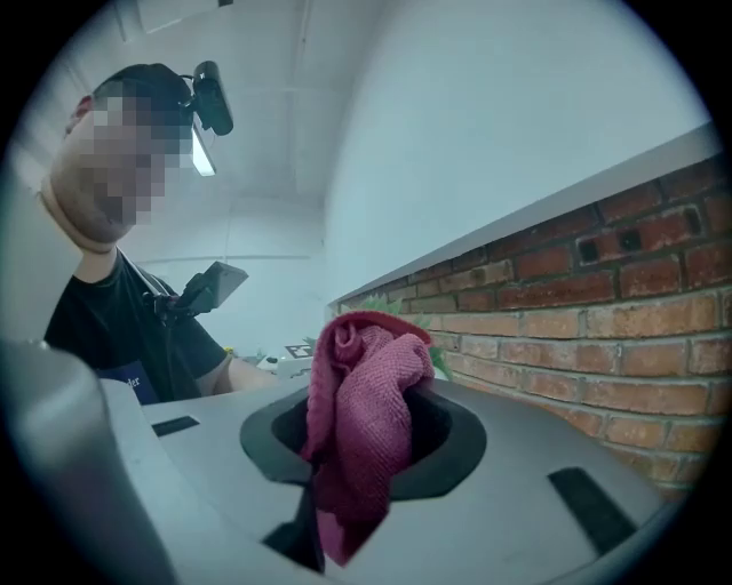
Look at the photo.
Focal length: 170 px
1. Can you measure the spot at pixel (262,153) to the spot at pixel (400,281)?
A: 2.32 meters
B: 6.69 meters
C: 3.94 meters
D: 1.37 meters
A
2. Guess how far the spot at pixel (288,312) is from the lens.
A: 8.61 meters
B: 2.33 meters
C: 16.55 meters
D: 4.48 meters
B
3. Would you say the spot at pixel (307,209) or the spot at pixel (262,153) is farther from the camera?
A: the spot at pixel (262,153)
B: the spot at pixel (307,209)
B
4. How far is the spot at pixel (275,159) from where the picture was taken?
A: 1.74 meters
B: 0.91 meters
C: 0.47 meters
A
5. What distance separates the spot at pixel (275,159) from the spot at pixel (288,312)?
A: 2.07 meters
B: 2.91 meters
A
